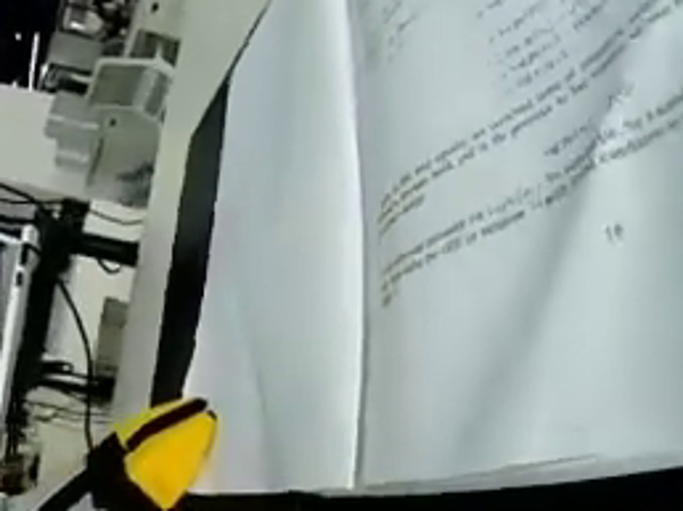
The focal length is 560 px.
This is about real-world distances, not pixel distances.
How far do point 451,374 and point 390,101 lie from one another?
8.6 centimetres

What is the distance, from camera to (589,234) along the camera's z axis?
92 millimetres

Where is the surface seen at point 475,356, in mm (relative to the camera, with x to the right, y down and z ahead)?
(28, 19, 110)

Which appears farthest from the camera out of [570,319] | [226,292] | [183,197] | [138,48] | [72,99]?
[72,99]

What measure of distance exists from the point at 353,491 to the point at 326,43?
0.168 m

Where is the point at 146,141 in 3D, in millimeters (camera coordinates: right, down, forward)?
(-1247, -787, 3509)

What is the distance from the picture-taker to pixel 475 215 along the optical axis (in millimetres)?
121

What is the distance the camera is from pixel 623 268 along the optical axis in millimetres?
84

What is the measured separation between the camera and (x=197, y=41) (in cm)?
64.6

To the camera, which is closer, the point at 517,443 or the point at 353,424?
the point at 517,443

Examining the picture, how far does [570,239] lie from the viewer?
3.75 inches

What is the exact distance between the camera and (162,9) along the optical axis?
2570 mm

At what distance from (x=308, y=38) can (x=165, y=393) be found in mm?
248

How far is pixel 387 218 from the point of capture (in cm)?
15.3

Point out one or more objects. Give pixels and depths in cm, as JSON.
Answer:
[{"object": "printed page", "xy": [612, 101], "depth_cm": 9.1}]

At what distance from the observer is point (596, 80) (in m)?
0.095

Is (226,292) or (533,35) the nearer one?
(533,35)

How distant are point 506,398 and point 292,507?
107mm
